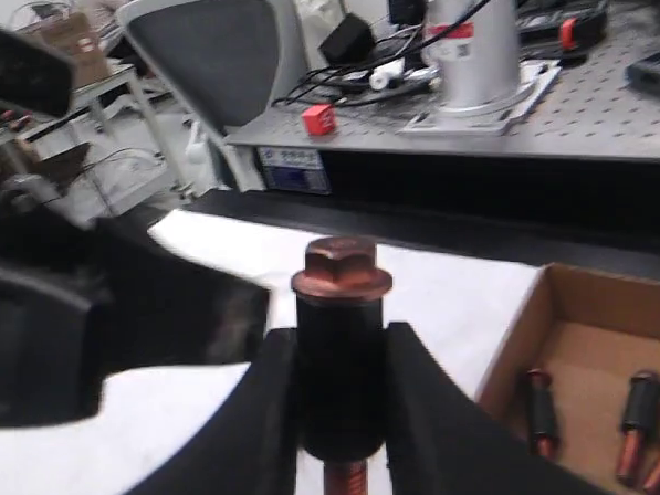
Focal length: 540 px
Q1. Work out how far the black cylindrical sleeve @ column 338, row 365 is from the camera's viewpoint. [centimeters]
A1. 10.7 centimeters

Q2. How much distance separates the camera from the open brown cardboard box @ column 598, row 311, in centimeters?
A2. 40.5 centimeters

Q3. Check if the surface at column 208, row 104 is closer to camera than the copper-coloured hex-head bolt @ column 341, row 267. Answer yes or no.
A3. no

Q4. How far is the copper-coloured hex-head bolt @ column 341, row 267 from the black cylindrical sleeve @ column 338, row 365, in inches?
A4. 0.7 inches

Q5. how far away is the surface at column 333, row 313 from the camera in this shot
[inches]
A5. 4.1 inches

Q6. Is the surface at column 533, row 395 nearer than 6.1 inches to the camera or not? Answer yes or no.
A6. no

